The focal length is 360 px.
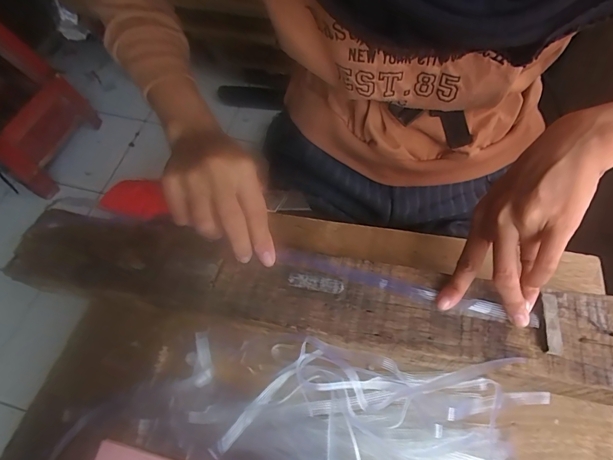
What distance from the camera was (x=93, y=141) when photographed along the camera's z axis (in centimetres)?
124.6

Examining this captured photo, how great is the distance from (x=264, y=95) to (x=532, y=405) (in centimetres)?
97.7

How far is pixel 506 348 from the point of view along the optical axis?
0.795ft

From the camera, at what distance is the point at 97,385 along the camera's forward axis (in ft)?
1.01

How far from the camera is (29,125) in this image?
41.37 inches

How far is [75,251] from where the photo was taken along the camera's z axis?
0.32 m

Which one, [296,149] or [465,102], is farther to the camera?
[296,149]

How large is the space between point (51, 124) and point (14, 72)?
0.16 meters

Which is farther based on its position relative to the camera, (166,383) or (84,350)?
(84,350)

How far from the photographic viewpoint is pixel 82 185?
130.1cm

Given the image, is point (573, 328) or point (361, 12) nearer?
point (361, 12)

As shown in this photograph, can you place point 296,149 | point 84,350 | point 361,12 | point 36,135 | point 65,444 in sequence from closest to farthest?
point 361,12 < point 65,444 < point 84,350 < point 296,149 < point 36,135

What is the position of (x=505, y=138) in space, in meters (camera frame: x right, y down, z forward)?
(0.223, -0.102, 0.376)

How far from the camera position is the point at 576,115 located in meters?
0.23

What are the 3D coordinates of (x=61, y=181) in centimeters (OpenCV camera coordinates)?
(-79.0, -16.0, 124.1)

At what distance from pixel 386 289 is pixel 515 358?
0.10 meters

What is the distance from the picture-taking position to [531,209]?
215mm

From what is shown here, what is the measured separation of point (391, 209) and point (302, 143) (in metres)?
0.14

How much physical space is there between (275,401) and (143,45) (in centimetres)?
32.1

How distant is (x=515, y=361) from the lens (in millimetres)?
234

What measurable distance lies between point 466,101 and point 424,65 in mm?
53

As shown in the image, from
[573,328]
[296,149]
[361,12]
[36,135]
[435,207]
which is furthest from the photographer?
[36,135]

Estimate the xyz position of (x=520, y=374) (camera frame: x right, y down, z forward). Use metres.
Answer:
(0.153, 0.103, 0.239)
